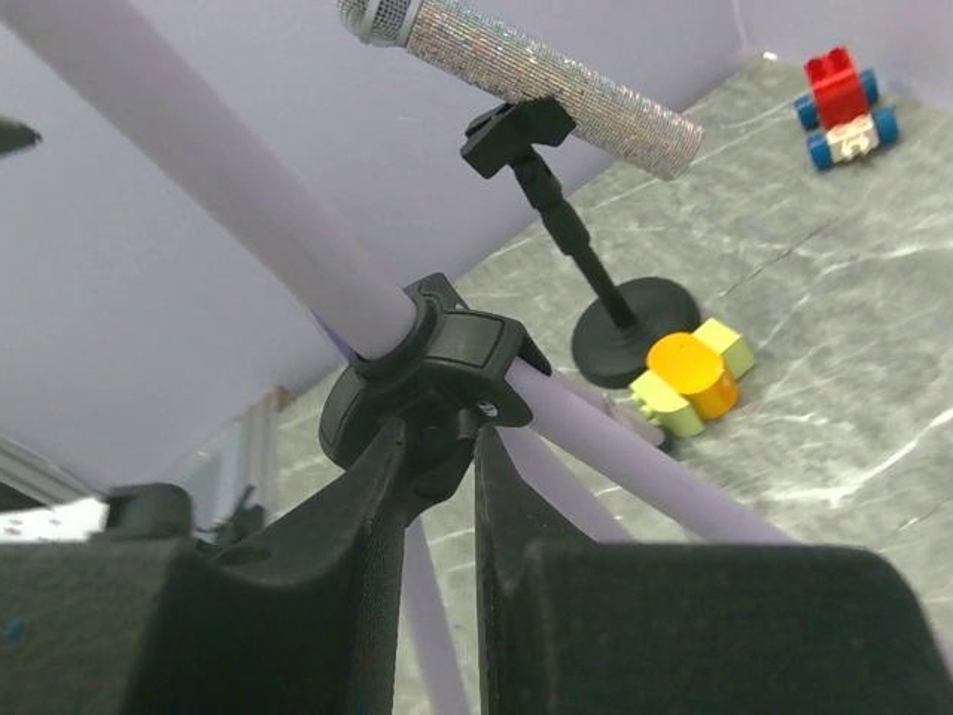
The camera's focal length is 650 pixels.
Input: If the image were flipped left-to-right, on which side of the orange-and-green block located at column 685, row 391 would the microphone be, right or left?
Output: Right.
Input: Suppose someone rolled the microphone directly at the orange-and-green block located at column 685, row 391. Would it head toward the left or right of the photo?
Output: Right.
